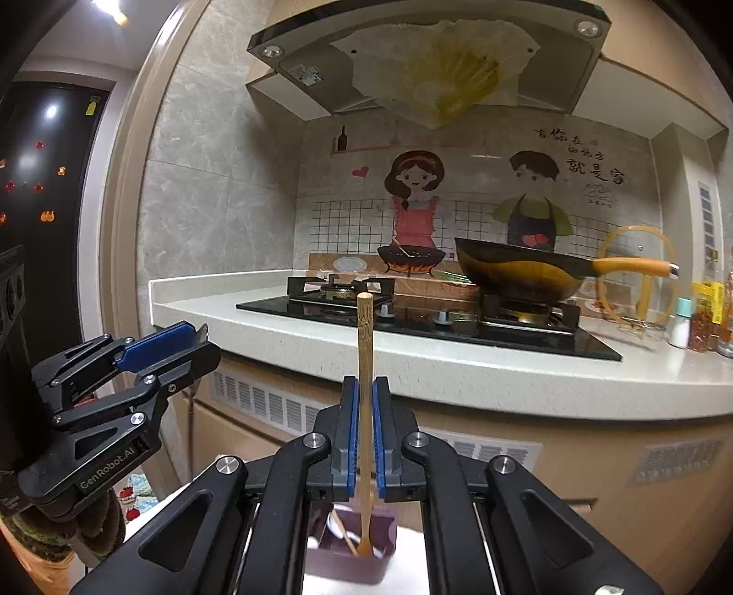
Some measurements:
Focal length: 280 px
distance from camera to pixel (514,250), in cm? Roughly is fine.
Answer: 42
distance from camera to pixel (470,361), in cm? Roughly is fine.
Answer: 29
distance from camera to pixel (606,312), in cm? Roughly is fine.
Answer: 63
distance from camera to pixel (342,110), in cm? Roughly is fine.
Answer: 85
